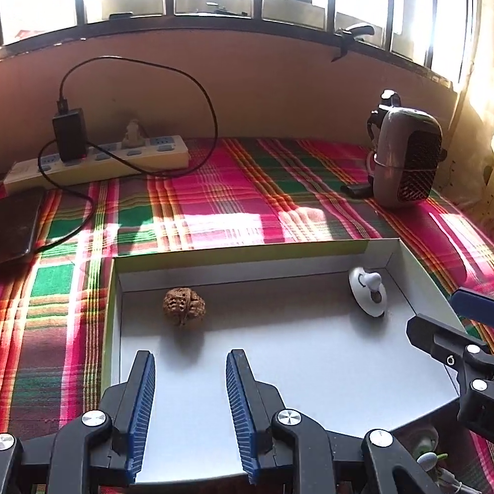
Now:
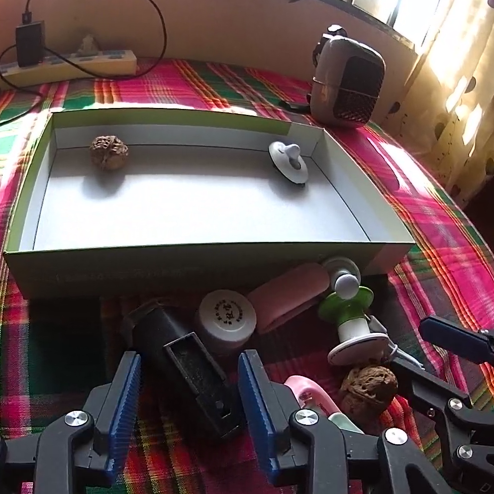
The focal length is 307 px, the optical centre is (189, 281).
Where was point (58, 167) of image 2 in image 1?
[129, 321]
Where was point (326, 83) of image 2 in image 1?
[389, 166]
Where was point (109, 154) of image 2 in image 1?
[187, 318]
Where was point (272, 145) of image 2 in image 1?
[352, 275]
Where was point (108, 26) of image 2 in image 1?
[151, 107]
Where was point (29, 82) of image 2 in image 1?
[75, 181]
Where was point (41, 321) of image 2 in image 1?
out of view
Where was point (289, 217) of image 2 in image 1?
[372, 365]
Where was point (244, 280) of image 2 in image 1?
hidden
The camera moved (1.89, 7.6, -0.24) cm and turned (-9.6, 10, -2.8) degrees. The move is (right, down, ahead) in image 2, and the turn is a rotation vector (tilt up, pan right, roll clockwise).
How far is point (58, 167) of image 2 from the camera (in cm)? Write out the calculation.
Match in image 1: (129, 321)
Lens distortion: too large to triangulate
Depth ≈ 20.3 cm
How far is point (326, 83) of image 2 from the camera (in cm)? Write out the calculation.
Match in image 1: (389, 166)
Lens distortion: too large to triangulate
Depth ≈ 30.4 cm
